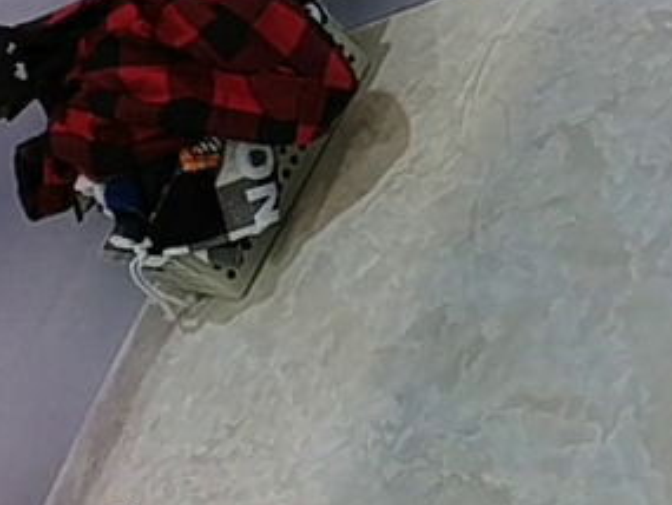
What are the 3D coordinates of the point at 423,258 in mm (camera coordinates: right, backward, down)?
(58, -537, 4)

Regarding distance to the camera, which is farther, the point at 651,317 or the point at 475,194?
the point at 475,194

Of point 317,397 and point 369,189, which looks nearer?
point 317,397

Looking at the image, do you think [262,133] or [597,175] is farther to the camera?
[262,133]

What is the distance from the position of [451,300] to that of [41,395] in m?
0.578

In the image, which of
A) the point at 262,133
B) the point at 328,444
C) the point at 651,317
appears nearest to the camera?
the point at 651,317

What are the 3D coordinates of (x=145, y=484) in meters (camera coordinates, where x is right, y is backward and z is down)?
(-0.169, -0.670, 0.201)

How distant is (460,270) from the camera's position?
1.635 ft

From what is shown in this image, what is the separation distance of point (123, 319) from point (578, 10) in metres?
0.634

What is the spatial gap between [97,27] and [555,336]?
0.446 meters

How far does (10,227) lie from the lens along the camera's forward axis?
858 millimetres

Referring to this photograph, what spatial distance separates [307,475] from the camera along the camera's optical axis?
1.656 feet

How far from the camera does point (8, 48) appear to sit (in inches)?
24.96

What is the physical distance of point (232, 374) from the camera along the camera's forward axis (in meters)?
0.653

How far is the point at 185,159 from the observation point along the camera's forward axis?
0.632m

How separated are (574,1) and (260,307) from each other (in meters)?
0.355

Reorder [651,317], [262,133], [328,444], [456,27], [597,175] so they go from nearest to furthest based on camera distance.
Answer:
[651,317]
[597,175]
[328,444]
[262,133]
[456,27]

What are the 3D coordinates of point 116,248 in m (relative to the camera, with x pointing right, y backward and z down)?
(-0.210, -0.753, 0.000)

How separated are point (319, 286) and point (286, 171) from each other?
14.0 centimetres

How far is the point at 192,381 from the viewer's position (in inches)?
27.71

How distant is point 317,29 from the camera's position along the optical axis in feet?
2.096

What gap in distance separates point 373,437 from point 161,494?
24.8cm

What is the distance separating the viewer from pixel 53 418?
881 millimetres
